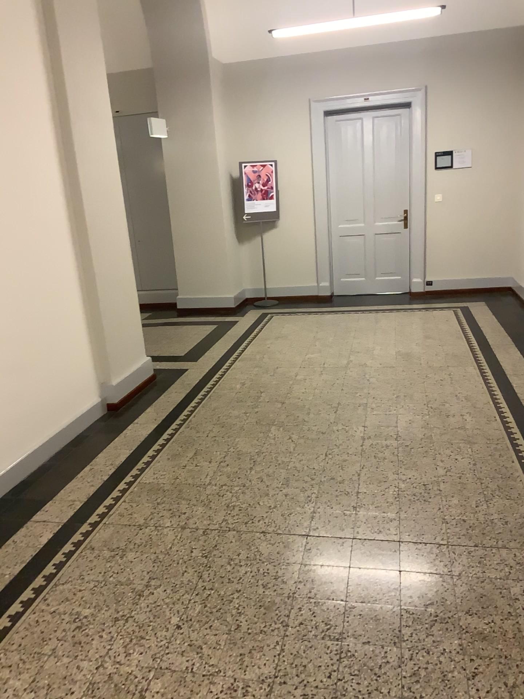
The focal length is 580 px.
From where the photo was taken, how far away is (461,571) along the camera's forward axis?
7.52 feet

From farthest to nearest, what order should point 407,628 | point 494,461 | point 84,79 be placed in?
point 84,79 > point 494,461 > point 407,628

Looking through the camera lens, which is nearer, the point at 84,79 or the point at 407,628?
the point at 407,628

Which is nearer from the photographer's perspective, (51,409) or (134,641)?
(134,641)

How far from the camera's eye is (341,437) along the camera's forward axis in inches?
140

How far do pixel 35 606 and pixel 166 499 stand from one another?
33.4 inches

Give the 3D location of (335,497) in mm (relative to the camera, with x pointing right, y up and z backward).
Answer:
(374, -775, -2900)

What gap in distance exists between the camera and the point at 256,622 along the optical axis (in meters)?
2.12

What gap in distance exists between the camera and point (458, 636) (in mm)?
1984

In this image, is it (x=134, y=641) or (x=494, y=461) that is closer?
(x=134, y=641)

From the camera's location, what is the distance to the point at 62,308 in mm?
3820

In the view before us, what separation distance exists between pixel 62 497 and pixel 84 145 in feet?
7.89

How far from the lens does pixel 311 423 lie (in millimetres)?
3793

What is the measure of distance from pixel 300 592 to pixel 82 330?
2508 mm

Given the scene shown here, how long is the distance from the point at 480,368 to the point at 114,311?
112 inches

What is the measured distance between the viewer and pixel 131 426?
3975 millimetres

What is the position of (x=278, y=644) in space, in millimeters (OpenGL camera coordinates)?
(61, -1051, -2016)

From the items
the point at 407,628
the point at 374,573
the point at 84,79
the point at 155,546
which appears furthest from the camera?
the point at 84,79

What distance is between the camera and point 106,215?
425cm

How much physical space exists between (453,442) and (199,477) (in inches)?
58.0

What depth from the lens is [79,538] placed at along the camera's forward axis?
8.87ft

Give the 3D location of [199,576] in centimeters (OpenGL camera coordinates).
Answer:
(-25, -96, -238)

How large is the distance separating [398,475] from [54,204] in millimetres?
2685
